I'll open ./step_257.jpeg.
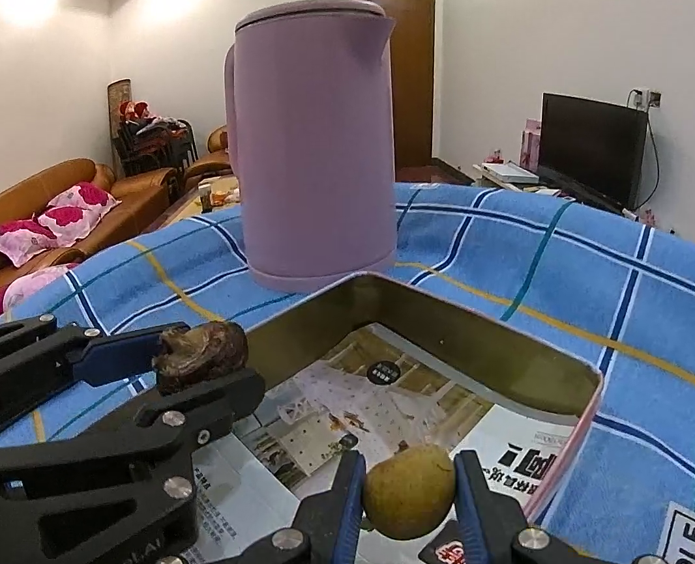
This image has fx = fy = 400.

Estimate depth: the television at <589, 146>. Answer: 155.2 cm
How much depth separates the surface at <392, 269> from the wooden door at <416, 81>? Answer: 361.6 cm
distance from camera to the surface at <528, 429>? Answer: 17.1 cm
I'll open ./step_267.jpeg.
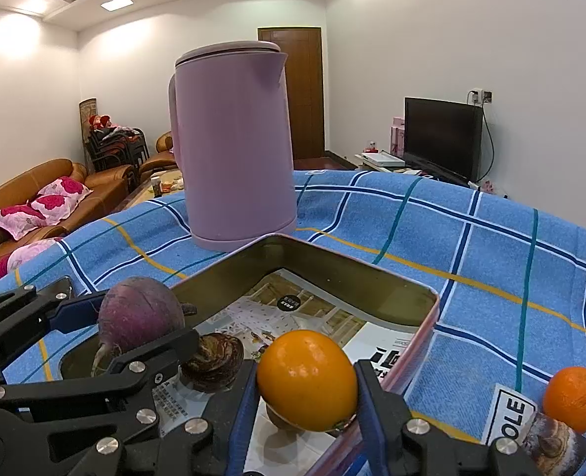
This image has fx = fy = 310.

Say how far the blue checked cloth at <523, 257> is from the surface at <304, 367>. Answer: 28.1 cm
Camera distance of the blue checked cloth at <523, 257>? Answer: 24.8 cm
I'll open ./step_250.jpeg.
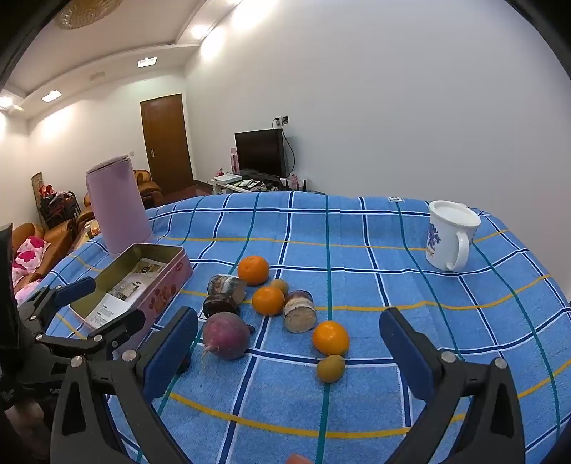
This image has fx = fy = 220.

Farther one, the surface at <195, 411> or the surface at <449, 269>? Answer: The surface at <449, 269>
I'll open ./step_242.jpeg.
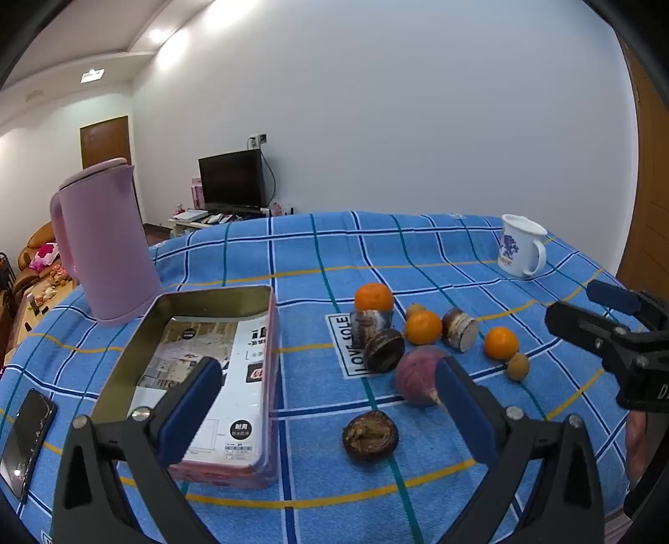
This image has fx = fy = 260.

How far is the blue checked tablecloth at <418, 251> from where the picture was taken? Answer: 44.4 cm
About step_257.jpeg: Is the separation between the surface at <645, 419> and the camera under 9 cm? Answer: No
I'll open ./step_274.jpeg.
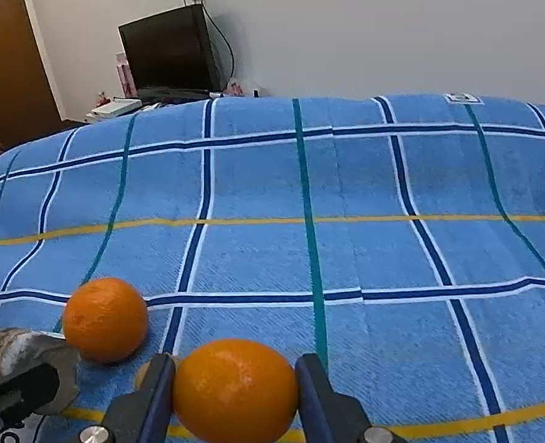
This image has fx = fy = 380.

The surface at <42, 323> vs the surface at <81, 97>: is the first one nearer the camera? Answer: Yes
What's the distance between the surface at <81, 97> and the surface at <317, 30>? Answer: 280.3 cm
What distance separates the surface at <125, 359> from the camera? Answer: 17.5 cm
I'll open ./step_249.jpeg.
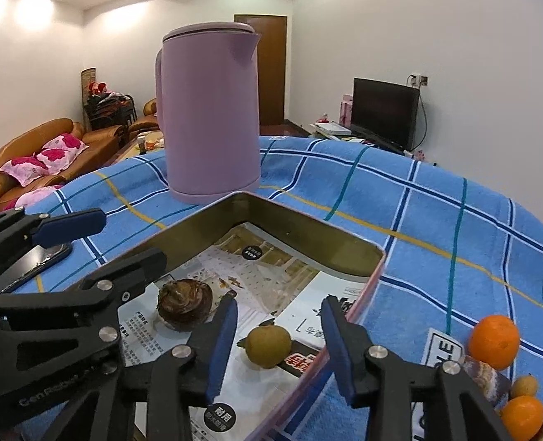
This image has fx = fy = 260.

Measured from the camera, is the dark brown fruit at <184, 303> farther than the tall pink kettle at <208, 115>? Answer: No
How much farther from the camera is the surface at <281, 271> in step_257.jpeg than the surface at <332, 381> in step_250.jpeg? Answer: 14.8 cm
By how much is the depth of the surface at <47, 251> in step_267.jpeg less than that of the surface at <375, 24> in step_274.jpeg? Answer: 83.5 cm
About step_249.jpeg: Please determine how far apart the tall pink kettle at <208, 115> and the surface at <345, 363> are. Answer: 27.8 cm
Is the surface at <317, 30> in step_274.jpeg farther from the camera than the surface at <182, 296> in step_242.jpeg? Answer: Yes
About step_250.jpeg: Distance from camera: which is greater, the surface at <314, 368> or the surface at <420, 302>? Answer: The surface at <420, 302>
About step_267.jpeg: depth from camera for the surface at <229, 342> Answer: 17.8 cm
